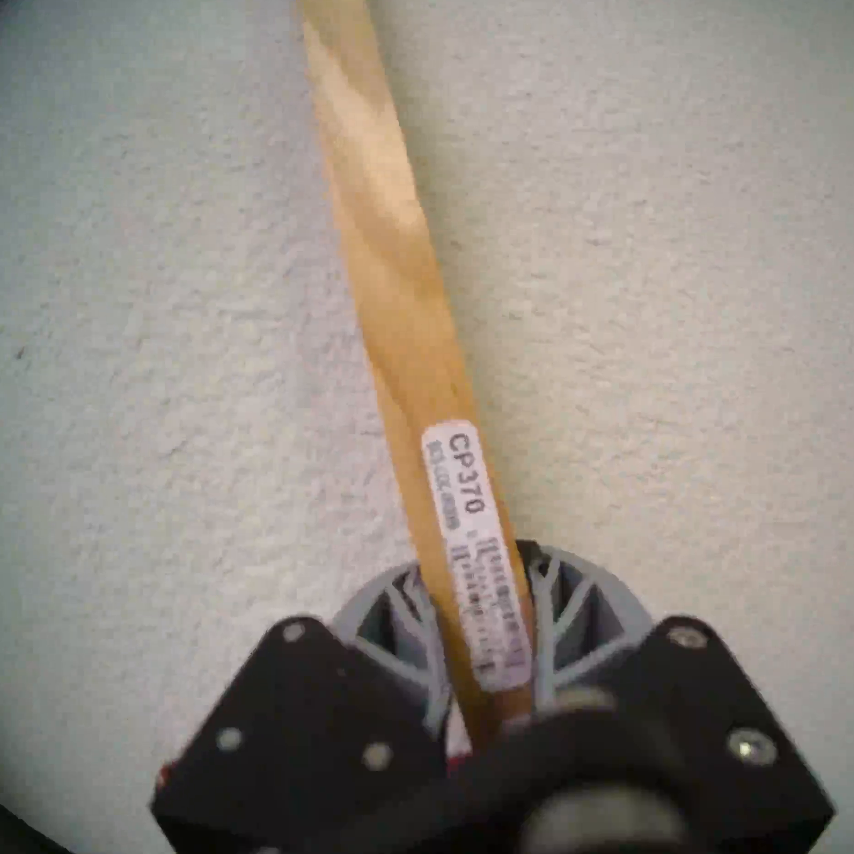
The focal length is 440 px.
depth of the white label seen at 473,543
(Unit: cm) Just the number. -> 7.8
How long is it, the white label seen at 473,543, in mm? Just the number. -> 53
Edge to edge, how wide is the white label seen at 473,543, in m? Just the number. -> 0.011
